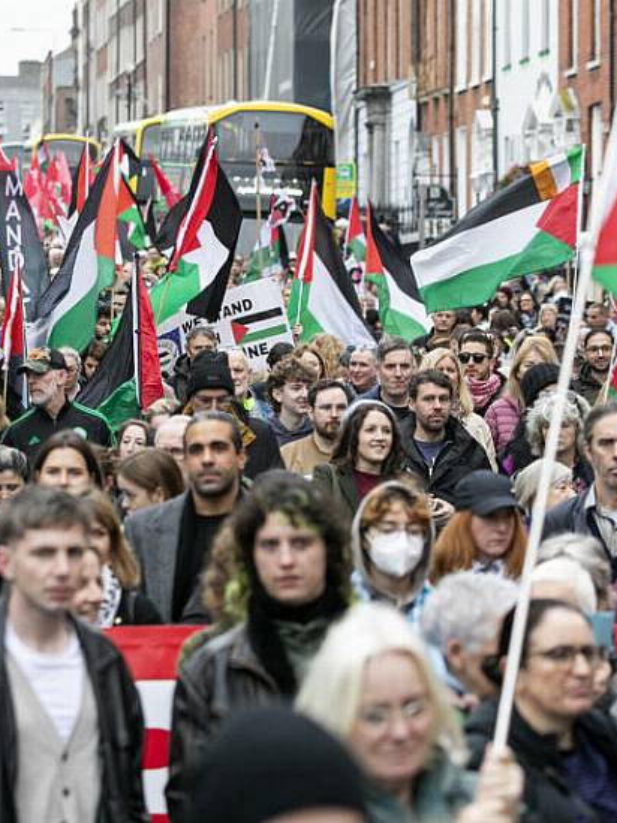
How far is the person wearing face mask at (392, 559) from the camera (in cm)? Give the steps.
Endpoints: (404, 481), (404, 615)
Physical span ≈ 34.3 cm
Span in the image = 615 - 481 = 134 px
Focal length ≈ 2500 px
Depth = focal length × physical span / span in the image = 2500 × 34.3 / 134 = 639.9 cm
